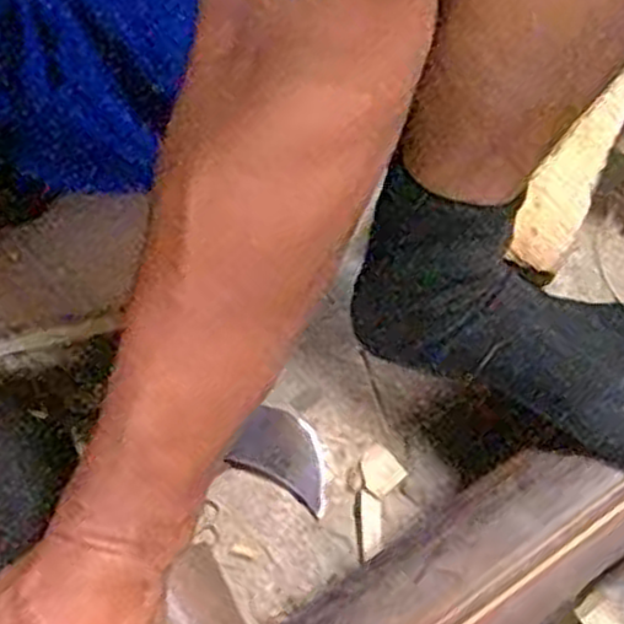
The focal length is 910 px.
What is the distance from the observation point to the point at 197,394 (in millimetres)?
354

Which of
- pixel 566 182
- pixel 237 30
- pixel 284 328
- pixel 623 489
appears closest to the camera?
pixel 237 30

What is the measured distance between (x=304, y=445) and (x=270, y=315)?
255 millimetres

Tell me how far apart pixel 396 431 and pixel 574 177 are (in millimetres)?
199

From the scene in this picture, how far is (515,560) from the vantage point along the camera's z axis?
17.76 inches

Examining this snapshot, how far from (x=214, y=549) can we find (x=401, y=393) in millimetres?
152

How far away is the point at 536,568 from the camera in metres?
0.45

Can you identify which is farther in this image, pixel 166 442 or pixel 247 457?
pixel 247 457

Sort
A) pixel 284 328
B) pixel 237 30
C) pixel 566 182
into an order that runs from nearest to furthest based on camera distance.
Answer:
pixel 237 30
pixel 284 328
pixel 566 182

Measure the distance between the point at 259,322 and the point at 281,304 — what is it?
11 millimetres

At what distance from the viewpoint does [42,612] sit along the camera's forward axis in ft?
1.19

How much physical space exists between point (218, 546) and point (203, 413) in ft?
0.77

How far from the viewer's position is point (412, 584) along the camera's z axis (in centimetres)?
45.4

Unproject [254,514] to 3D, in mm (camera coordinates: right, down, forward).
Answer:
(-36, 128, 572)

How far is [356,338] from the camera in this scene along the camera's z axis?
587mm

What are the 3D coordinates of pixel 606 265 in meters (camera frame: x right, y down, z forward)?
(0.196, -0.031, 0.593)

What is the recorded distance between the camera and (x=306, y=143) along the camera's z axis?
30.4 centimetres

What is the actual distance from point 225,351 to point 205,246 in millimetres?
42

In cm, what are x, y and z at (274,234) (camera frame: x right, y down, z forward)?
(-1.3, -2.7, 32.1)

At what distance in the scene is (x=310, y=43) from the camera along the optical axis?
0.29 metres

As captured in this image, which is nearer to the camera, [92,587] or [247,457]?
[92,587]

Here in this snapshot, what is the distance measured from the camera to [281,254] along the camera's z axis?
0.33m
